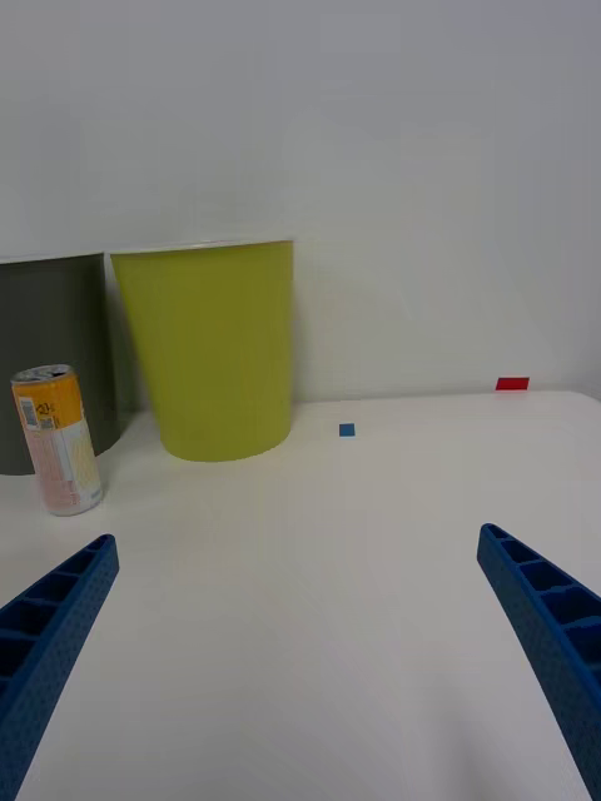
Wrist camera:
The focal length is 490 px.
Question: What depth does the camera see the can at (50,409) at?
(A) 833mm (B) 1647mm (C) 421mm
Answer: C

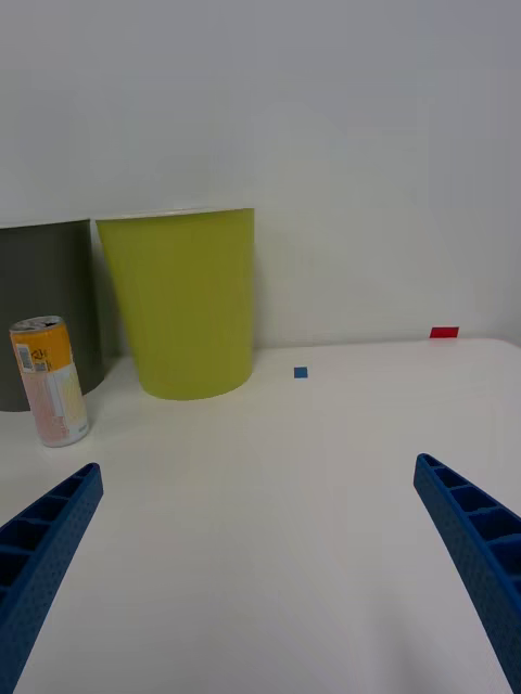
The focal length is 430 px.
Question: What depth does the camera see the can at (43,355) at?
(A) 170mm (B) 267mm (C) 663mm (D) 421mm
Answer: D

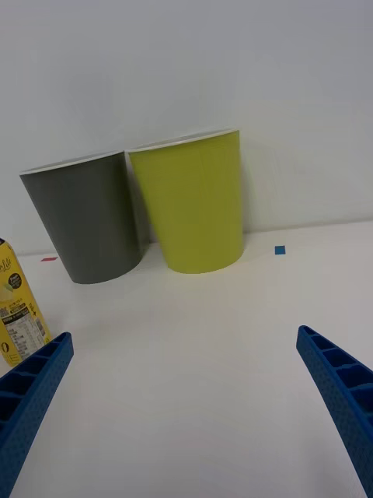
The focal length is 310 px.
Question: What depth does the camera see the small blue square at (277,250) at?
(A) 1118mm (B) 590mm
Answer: B

